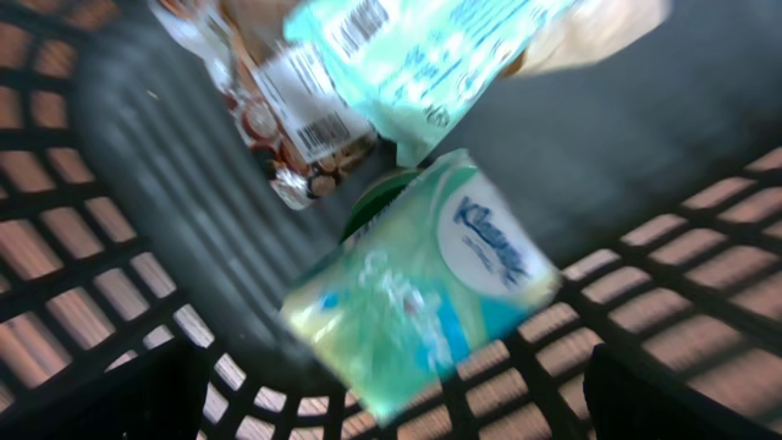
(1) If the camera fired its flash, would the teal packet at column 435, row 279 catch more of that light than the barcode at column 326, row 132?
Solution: yes
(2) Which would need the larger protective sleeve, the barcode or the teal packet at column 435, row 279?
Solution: the teal packet
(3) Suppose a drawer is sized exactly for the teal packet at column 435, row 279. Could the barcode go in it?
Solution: yes
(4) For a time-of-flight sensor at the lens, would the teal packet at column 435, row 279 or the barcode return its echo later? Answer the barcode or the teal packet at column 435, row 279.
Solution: the barcode
